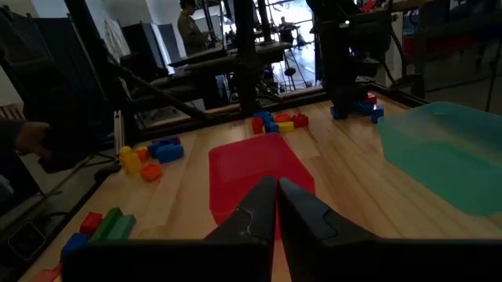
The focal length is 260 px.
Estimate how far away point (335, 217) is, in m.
0.069
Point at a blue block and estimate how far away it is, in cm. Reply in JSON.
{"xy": [169, 153], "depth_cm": 58.8}
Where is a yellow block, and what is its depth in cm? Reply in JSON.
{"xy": [286, 126], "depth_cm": 60.1}
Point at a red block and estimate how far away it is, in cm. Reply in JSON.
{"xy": [89, 225], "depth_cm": 37.5}
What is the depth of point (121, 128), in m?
0.697
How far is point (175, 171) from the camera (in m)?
0.544
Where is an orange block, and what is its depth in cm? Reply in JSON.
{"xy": [150, 172], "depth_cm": 52.7}
